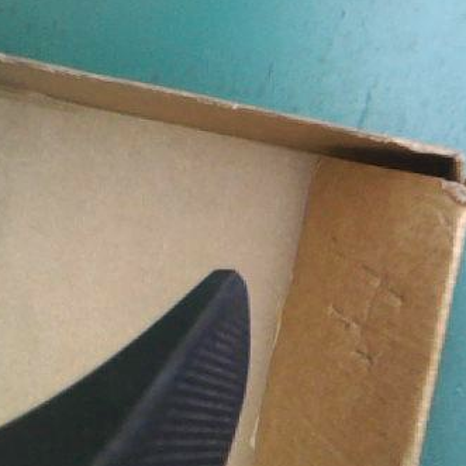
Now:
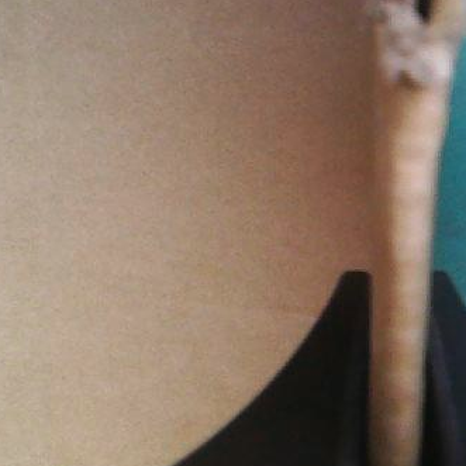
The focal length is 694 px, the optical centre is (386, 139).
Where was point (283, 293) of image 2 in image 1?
[271, 360]
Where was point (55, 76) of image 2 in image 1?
[156, 228]
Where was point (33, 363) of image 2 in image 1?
hidden
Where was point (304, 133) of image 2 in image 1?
[291, 263]
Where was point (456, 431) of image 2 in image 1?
on the gripper
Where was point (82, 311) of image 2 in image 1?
hidden
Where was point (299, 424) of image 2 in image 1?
on the gripper
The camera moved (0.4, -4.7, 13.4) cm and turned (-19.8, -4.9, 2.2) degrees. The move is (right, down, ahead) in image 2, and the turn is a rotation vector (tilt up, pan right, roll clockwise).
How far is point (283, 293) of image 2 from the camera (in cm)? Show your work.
Match in image 1: (271, 360)
Lens distortion: small
Without the rotation = (271, 360) rotated by (19.8, 4.9, -2.2) degrees = (339, 115)
Disparity in y = 115 − 293 = -178 px
Pixels from centre = 115 − 139 = -24 px
Depth = (focal length × move down − pixels from centre × move ahead) ÷ disparity = (694 × (-4.7) − (-24) × 13.4) ÷ (-178) = (-3261.8 − (-321.6)) ÷ (-178) = -2940.2 ÷ (-178) = 16.5 cm
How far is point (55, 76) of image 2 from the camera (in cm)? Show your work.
Match in image 1: (156, 228)
Lens distortion: small
Without the rotation = (156, 228) rotated by (19.8, 4.9, -2.2) degrees = (217, -6)
Disparity in x = 217 − 55 = 162 px
Pixels from centre = 217 − 386 = -169 px
Depth = (focal length × move right − pixels from centre × move ahead) ÷ disparity = (694 × 0.4 − (-169) × 13.4) ÷ 162 = (277.6 − (-2264.6)) ÷ 162 = 2542.2 ÷ 162 = 15.7 cm
